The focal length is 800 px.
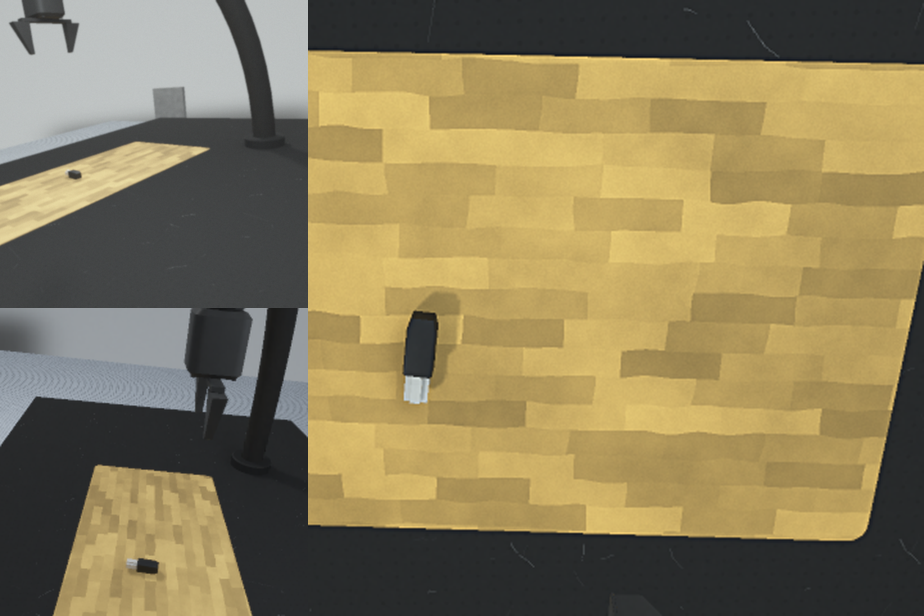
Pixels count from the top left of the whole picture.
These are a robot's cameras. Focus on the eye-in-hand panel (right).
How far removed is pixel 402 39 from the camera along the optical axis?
34.2 cm

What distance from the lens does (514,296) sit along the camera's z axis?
0.386 meters

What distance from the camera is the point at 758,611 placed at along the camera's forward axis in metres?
0.465

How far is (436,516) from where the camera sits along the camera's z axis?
0.420 metres

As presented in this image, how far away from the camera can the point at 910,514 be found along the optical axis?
45.4cm

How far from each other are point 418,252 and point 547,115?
0.087 metres

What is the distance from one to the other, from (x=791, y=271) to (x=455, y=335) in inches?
6.47

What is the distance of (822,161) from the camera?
0.384m

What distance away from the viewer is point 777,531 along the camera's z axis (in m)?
0.447

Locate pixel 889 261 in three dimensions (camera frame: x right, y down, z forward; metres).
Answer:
(0.127, -0.022, 0.404)

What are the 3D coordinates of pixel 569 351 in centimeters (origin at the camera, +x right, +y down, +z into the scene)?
(-2.4, 2.2, 39.8)

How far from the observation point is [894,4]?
1.203 ft
